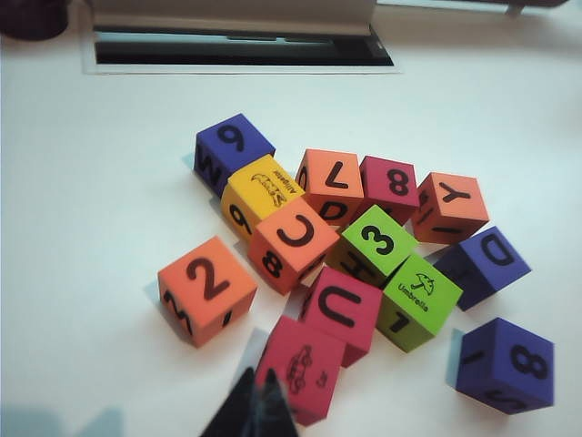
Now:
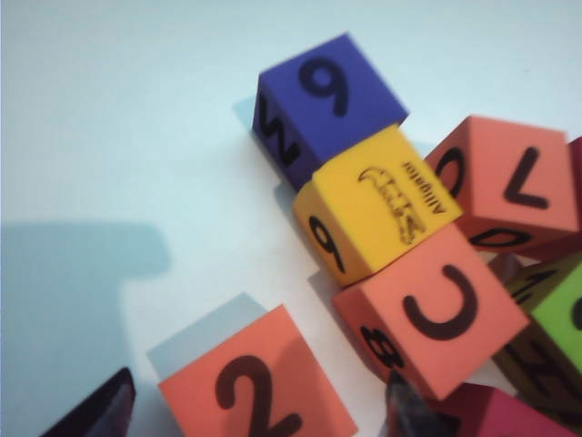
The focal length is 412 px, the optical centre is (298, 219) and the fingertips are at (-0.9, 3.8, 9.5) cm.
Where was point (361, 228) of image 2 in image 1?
[254, 200]
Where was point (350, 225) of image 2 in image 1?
[248, 199]
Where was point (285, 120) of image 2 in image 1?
[212, 156]
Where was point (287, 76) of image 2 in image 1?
[212, 133]
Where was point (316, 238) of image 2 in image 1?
[234, 219]
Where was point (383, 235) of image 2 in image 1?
[265, 203]
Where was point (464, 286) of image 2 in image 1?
[306, 223]
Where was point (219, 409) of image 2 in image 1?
[189, 280]
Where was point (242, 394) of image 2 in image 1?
[200, 273]
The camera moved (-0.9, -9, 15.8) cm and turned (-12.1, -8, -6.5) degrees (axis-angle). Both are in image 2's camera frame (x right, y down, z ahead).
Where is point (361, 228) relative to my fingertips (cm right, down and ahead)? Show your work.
Same point in image 1: (254, 200)
Lens distortion: small
Without the rotation = (254, 200) rotated by (12.1, 8, 6.5) degrees = (319, 109)
Parallax in y = 109 - 228 = -119 px
Pixels from centre = 109 - 219 = -110 px
Depth = (focal length * move down - pixels from centre * move ahead) / parallax = (412 * (-9) - (-110) * 15.8) / (-119) = (-3708 - (-1738)) / (-119) = -1970 / (-119) = 16.6 cm
Right of the camera = (x - centre x) * depth / focal length = (361 - 298) * 16.6 / 412 = 2.5 cm
Down from the camera = (y - centre y) * depth / focal length = (228 - 219) * 16.6 / 412 = 0.4 cm
From the fingertips = (right, down, depth) - fingertips = (2.5, 0.4, 16.6) - (-0.9, 3.8, 9.5) = (3.4, -3.4, 7.1) cm
Between the fingers? no
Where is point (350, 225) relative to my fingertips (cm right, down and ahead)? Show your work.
Same point in image 1: (248, 199)
Lens distortion: small
Without the rotation = (248, 199) rotated by (12.1, 8, 6.5) degrees = (313, 108)
Parallax in y = 108 - 225 = -117 px
Pixels from centre = 108 - 219 = -111 px
Depth = (focal length * move down - pixels from centre * move ahead) / parallax = (412 * (-9) - (-111) * 15.8) / (-117) = (-3708 - (-1753.8)) / (-117) = -1954.2 / (-117) = 16.7 cm
Right of the camera = (x - centre x) * depth / focal length = (350 - 298) * 16.7 / 412 = 2.1 cm
Down from the camera = (y - centre y) * depth / focal length = (225 - 219) * 16.7 / 412 = 0.2 cm
From the fingertips = (right, down, depth) - fingertips = (2.1, 0.2, 16.7) - (-0.9, 3.8, 9.5) = (3.0, -3.6, 7.2) cm
Between the fingers? no
